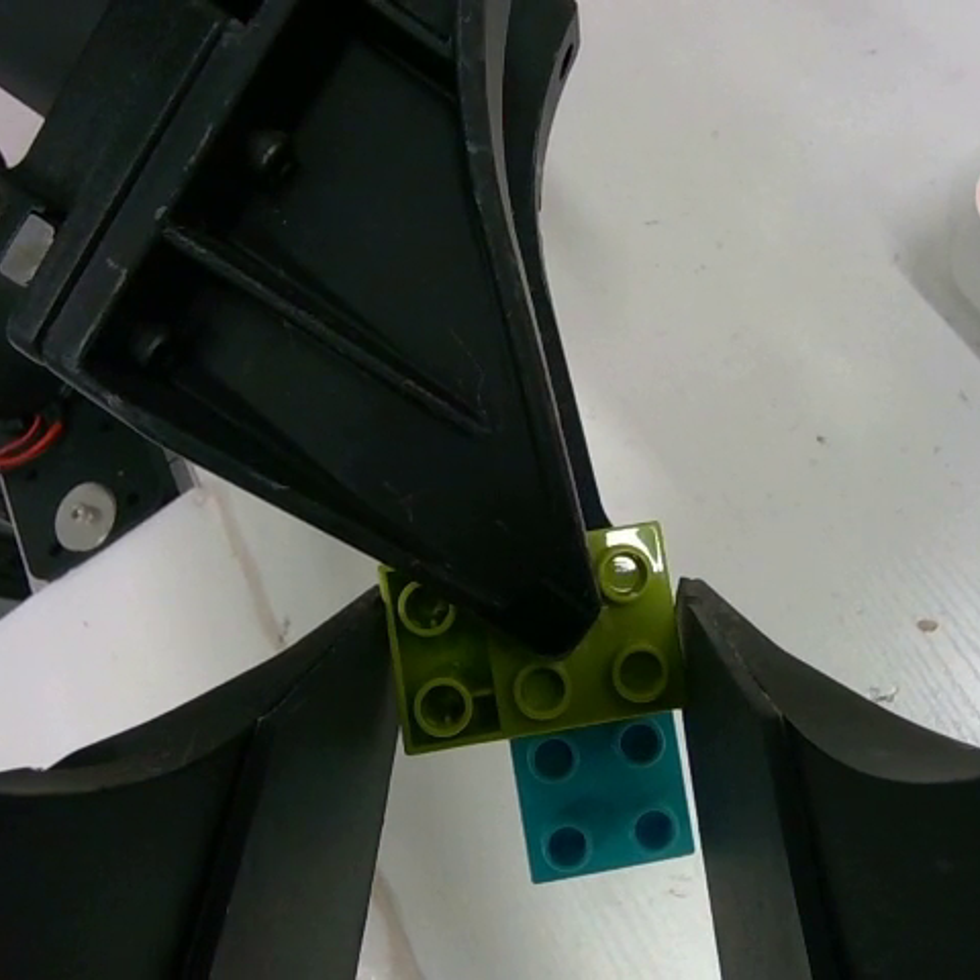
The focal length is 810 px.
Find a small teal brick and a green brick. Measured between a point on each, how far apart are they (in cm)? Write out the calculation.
Small teal brick: at (601, 787), depth ≈ 13.5 cm
Green brick: at (470, 684), depth ≈ 13.1 cm
Gap in the image plane ≈ 2.8 cm
Depth gap = 13.5 - 13.1 = 0.4 cm
Distance = sqrt(gap in the image plane^2 + depth gap^2) = sqrt(2.8^2 + 0.4^2) = 2.8 cm
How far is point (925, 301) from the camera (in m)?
0.282
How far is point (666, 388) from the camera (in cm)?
29.7
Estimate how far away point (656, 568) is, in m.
0.132
